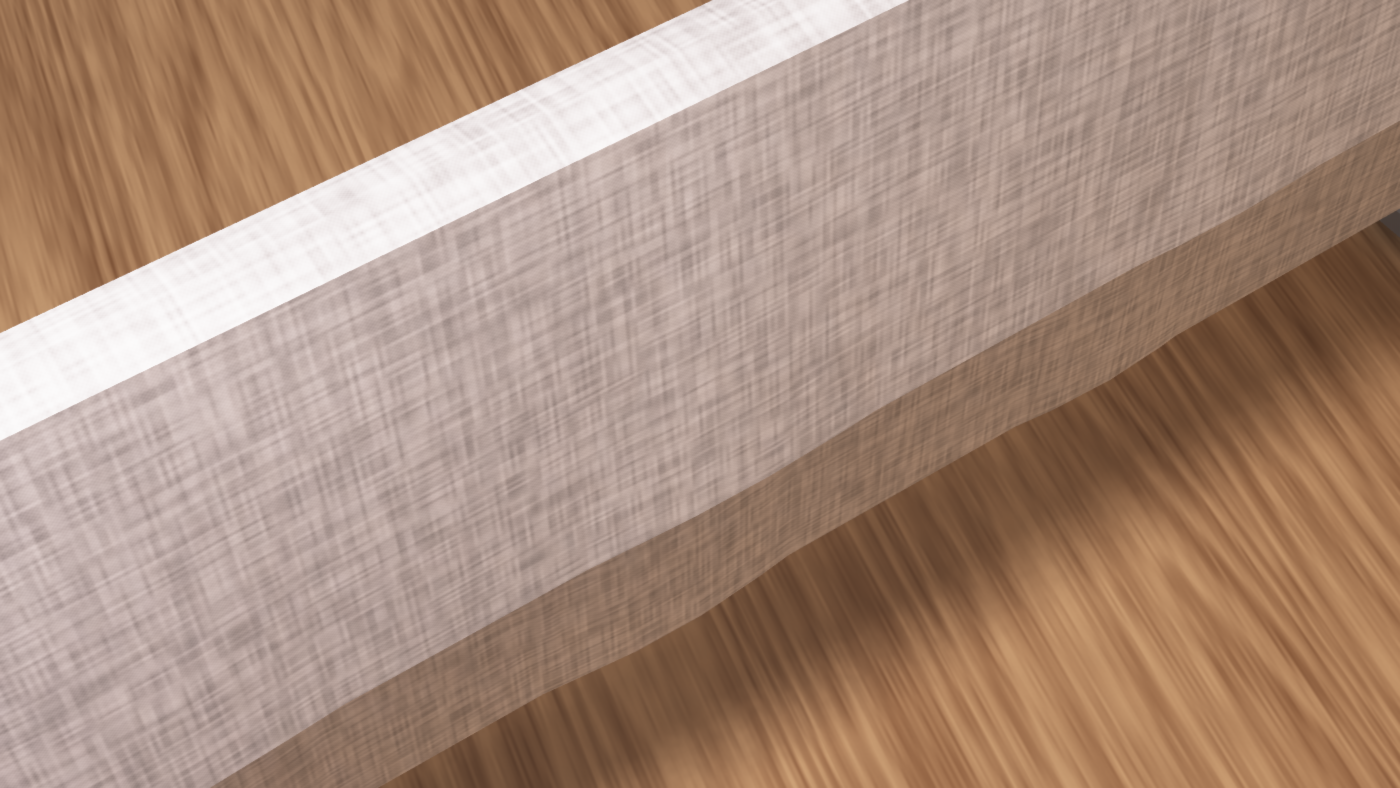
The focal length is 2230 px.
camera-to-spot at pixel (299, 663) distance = 36.9 centimetres.
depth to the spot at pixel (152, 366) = 30.5 centimetres.
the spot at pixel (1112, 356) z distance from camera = 52.1 centimetres.
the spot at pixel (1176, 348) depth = 62.9 centimetres.
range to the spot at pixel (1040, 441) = 60.9 centimetres.
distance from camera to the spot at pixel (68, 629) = 32.9 centimetres.
